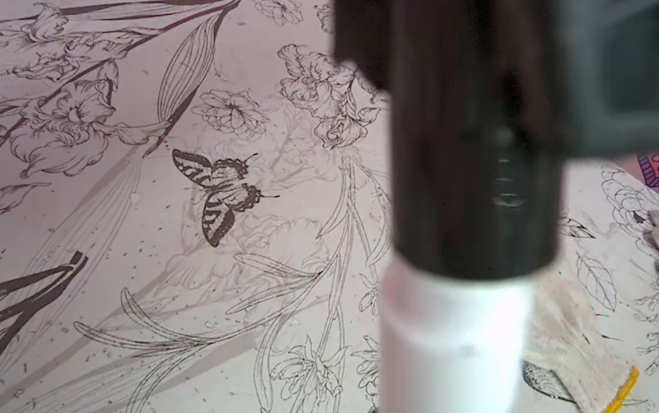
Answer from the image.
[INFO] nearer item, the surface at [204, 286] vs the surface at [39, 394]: the surface at [39, 394]
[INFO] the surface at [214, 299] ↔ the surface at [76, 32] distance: 27.9 cm
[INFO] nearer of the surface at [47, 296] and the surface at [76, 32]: the surface at [47, 296]
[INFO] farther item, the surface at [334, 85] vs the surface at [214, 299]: the surface at [334, 85]
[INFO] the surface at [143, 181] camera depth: 41.3 cm
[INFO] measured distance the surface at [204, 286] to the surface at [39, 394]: 10.0 cm
